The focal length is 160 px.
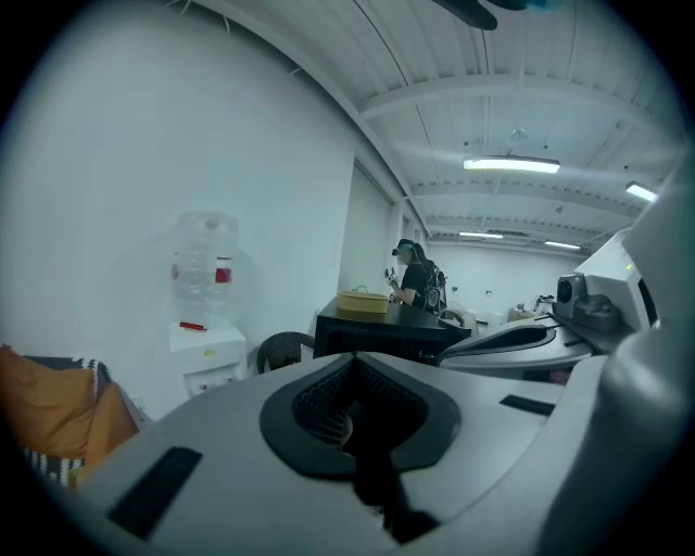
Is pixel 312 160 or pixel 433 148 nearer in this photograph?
pixel 312 160

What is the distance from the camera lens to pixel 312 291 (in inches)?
49.97

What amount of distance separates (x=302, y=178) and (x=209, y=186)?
0.62m

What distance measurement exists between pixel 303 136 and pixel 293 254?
89.3 centimetres

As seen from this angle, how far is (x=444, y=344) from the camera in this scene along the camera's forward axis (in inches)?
14.86

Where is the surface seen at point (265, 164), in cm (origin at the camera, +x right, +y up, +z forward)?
(-49.9, 65.9, 80.9)

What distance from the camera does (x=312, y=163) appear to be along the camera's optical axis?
1088mm

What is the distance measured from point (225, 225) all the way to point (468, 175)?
3001mm

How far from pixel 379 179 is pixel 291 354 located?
2.37 m

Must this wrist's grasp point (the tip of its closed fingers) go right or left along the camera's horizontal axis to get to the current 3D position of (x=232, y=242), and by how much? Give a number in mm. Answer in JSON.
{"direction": "left", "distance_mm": 491}

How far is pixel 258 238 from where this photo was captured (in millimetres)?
868

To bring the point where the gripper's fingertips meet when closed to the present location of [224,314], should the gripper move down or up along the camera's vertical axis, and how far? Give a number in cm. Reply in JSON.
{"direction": "down", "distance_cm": 11.7}

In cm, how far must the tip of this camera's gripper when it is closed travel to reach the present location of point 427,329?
32.5

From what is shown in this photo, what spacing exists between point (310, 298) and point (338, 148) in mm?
1364

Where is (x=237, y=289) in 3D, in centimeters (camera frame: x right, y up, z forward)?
(-60.9, -8.1, 79.2)

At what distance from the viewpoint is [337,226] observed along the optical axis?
1.43 m

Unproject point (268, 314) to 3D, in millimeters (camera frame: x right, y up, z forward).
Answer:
(-510, -254, 967)

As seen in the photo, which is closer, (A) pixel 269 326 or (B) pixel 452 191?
(A) pixel 269 326

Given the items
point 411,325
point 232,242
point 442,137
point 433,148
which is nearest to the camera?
point 411,325

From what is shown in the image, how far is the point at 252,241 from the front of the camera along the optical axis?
0.84 m

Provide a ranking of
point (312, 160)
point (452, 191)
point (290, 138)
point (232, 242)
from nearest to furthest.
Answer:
point (232, 242)
point (290, 138)
point (312, 160)
point (452, 191)

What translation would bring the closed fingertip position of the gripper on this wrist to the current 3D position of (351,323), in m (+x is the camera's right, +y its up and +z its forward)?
(-0.003, -0.059, 0.261)

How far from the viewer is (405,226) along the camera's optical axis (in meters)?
3.61

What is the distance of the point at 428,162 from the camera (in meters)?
1.94

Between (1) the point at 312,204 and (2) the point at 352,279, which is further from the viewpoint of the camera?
(2) the point at 352,279

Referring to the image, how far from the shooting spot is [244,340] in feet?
1.90

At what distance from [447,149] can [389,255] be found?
6.052ft
